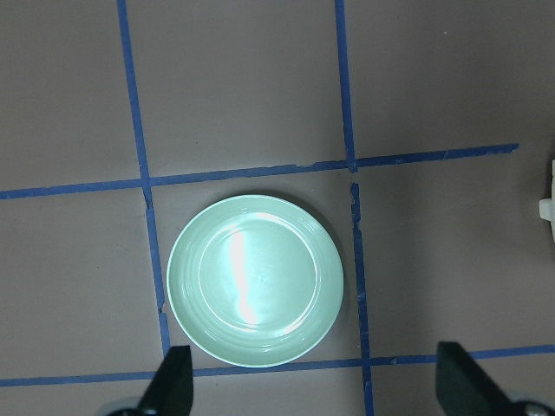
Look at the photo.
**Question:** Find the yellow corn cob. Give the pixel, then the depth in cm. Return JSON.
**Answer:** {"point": null, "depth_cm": null}

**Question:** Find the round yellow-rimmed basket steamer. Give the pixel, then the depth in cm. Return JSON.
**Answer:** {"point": null, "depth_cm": null}

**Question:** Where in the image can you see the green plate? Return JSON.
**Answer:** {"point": [256, 281]}

